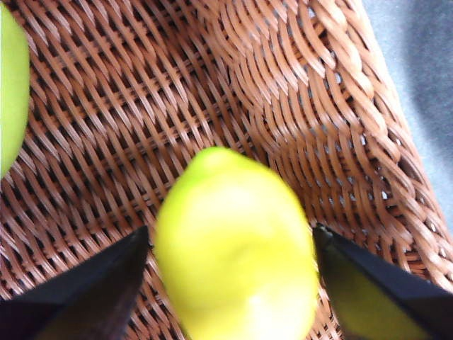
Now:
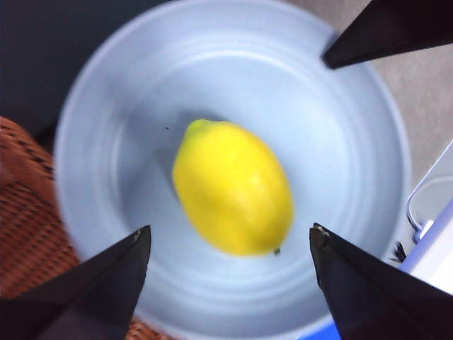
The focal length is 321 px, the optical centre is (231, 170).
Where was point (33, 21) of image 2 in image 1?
out of view
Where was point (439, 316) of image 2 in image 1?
on the gripper
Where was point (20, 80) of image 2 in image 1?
out of view
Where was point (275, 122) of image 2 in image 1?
out of view
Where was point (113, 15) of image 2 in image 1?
out of view
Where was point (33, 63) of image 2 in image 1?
out of view
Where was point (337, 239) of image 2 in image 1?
on the gripper
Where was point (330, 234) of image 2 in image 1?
on the gripper
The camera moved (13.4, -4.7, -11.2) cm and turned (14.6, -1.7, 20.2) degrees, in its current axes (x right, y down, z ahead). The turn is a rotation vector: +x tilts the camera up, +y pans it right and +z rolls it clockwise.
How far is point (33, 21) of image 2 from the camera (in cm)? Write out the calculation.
Same point in image 1: out of view, so can't triangulate
Depth by eye ≈ 30.0 cm
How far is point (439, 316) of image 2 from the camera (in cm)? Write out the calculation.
Same point in image 1: it moves with the camera, so can't triangulate
Depth by eye ≈ 6.4 cm
